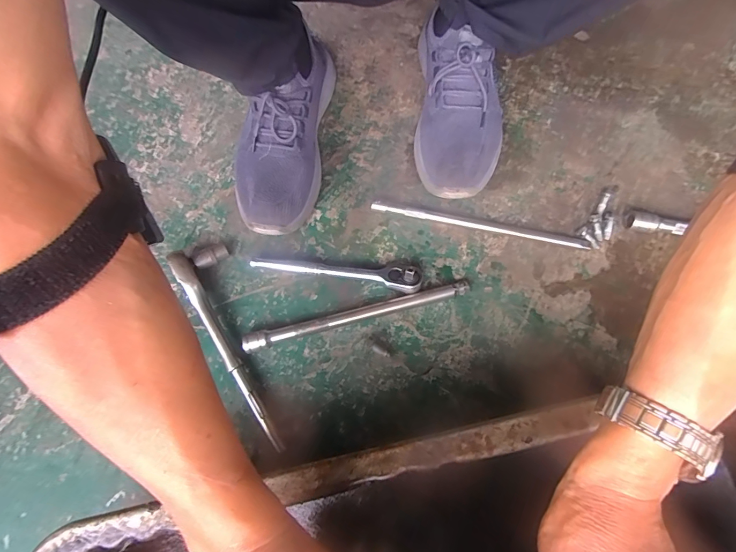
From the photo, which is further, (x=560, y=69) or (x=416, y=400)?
(x=560, y=69)

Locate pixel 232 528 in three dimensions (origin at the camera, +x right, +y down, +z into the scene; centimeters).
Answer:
(-7.0, 13.1, 20.1)

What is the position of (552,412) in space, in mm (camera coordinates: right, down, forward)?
(144, 106, 302)

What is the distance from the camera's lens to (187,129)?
514 mm

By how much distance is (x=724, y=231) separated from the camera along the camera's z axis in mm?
192

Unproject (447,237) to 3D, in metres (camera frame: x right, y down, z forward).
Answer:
(0.094, -0.045, 0.457)

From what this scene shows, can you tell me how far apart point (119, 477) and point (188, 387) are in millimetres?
286

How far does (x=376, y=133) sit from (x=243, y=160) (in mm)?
172

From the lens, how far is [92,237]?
0.17 metres

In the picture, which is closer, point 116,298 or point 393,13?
point 116,298

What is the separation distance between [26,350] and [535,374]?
1.339 ft

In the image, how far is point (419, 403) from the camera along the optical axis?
0.40 metres

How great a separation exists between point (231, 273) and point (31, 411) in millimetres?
251

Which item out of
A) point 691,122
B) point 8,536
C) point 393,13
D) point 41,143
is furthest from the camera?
point 393,13

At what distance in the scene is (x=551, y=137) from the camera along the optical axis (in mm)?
485

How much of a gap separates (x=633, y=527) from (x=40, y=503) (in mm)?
509

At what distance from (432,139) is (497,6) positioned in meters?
0.14

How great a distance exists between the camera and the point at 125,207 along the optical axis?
0.614 ft

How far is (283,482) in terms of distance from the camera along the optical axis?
0.29m

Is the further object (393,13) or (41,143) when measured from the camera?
(393,13)

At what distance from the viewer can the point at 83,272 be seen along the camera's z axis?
163 mm

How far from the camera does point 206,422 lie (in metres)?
0.20

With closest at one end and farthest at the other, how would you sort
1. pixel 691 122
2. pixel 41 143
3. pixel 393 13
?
pixel 41 143 < pixel 691 122 < pixel 393 13
